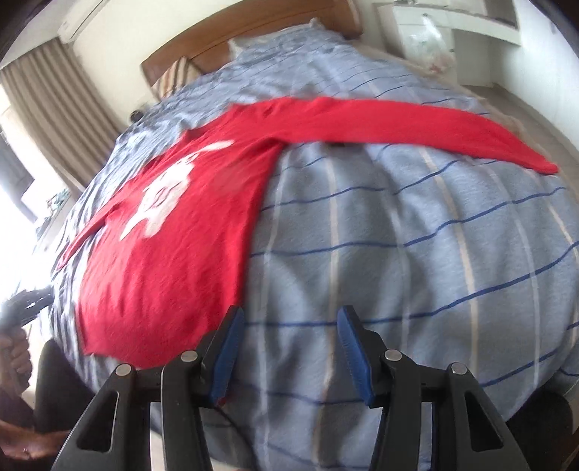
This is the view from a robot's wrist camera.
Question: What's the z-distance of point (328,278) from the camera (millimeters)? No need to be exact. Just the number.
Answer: 150

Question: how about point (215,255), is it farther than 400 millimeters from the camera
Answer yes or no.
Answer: No.

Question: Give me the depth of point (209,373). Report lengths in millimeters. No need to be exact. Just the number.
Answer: 65

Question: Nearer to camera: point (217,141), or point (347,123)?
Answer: point (347,123)

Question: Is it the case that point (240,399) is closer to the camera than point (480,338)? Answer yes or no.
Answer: No.

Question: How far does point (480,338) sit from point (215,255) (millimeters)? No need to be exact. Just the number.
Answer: 202

